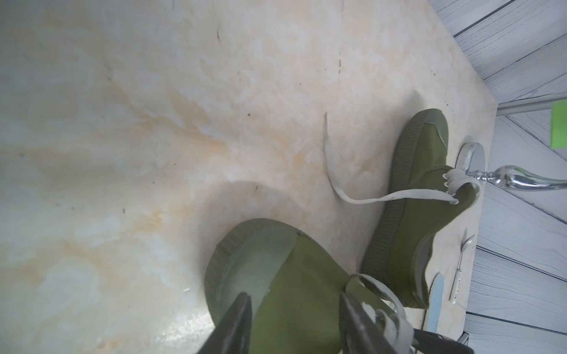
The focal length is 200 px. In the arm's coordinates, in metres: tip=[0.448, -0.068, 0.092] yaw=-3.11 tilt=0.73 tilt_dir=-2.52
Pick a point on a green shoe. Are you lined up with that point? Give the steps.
Green shoe: at (426, 183)
Spot straight below the gripper: (248, 262)
Error right in the picture ~ 0.214 m
Error up in the picture ~ 0.040 m
Picture right, in the arm's axes = (cos(yaw), sin(yaw)) = (cos(-3.11), sin(-3.11)) = (-1.000, -0.032)
Picture up, in the arm's axes = (-sin(yaw), cos(yaw)) = (0.032, -1.000)
Move = error right * picture right + error up * picture up = 0.214 * (-1.000, -0.032) + 0.040 * (0.032, -1.000) = (-0.213, -0.047) m
Goal = tip + move = (0.448, -0.068) + (-0.213, -0.047) = (0.235, -0.115) m
Length of the move = sqrt((-0.213)**2 + (-0.047)**2) = 0.218 m
Lined up (within 0.02 m)? 0.218 >= 0.02, so no
